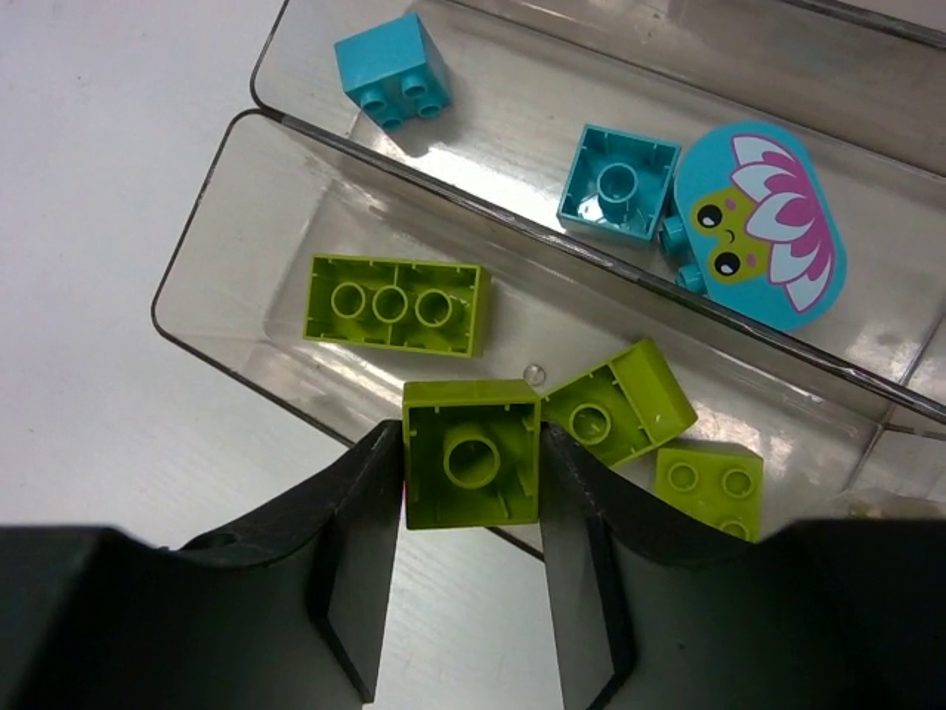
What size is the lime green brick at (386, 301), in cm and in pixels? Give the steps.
Actual span ~ 6.5 cm
Endpoints: (309, 294), (487, 312)
Apparent span = sqrt((487 - 309)**2 + (312 - 294)**2) = 179 px
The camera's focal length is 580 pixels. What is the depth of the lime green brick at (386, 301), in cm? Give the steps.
Distance from the camera = focal length * actual span / apparent span = 580 * 6.5 / 179 = 21.1 cm
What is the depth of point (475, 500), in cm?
13.8
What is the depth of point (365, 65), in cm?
19.9
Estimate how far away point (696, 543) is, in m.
0.07
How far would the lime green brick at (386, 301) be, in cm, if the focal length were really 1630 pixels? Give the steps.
Distance from the camera = focal length * actual span / apparent span = 1630 * 6.5 / 179 = 59.2 cm
